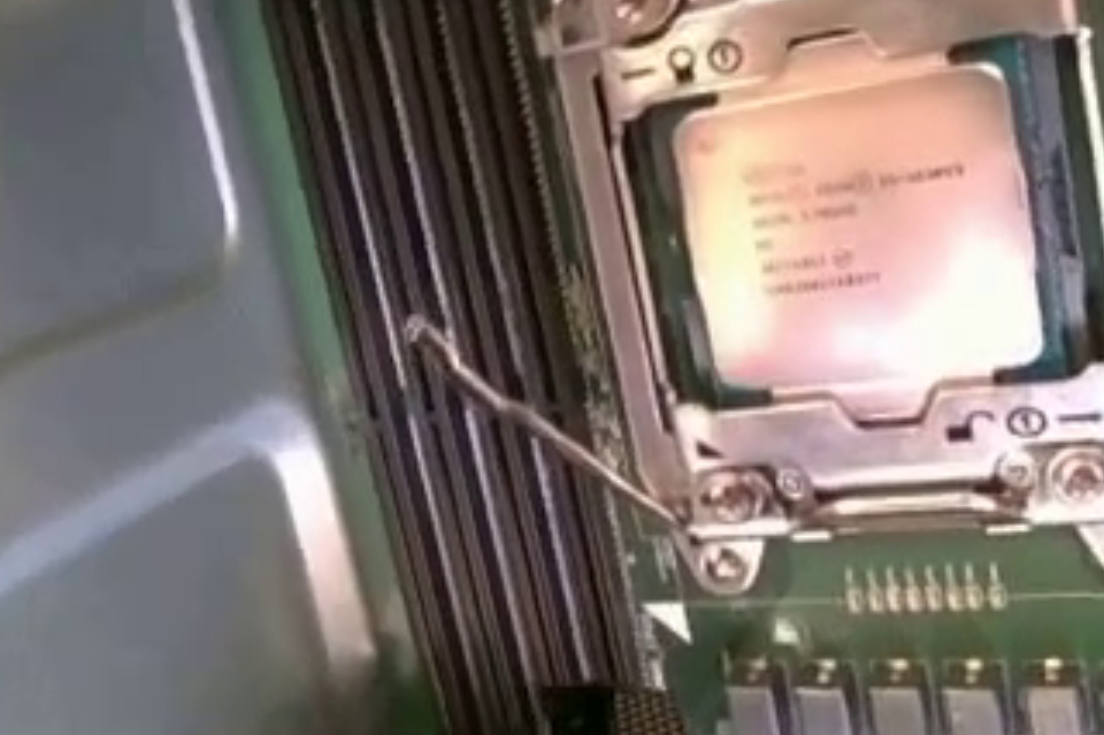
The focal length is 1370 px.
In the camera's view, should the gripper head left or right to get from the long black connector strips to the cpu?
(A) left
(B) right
B
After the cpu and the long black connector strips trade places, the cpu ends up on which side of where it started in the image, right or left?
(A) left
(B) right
A
